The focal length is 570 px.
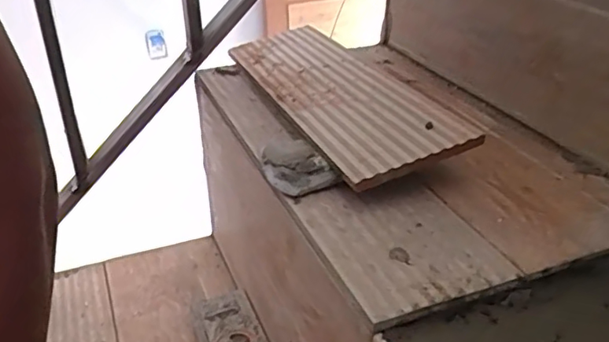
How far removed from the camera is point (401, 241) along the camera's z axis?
1.166 feet

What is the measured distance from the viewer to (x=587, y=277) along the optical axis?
0.350 meters

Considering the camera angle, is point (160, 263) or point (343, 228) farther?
point (160, 263)

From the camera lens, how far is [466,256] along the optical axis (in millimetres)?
342

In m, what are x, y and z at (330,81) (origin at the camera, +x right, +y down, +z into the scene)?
(0.024, -0.083, 0.524)

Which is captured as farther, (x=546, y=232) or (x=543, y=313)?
(x=546, y=232)

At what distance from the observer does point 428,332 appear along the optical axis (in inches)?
11.94

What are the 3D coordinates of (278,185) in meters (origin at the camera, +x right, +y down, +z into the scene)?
(-0.018, 0.010, 0.404)

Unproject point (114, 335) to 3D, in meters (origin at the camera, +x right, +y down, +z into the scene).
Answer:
(-0.195, 0.168, 0.580)

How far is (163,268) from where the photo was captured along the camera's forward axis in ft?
2.217

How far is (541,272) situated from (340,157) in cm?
14.9

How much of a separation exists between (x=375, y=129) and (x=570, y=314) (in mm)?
187

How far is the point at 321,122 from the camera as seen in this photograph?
45.6 centimetres

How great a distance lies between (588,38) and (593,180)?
0.135m

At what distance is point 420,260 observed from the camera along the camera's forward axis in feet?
1.113

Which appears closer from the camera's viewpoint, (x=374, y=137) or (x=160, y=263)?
(x=374, y=137)

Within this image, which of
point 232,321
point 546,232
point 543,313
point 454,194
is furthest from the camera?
point 232,321

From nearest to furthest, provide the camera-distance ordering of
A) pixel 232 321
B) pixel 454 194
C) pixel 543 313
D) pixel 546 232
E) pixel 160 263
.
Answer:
1. pixel 543 313
2. pixel 546 232
3. pixel 454 194
4. pixel 232 321
5. pixel 160 263

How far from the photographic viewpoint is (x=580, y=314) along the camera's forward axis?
0.322 meters

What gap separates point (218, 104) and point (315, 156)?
165mm

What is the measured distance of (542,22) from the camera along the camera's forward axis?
1.565 ft

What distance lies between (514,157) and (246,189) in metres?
0.226

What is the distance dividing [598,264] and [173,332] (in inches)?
15.99
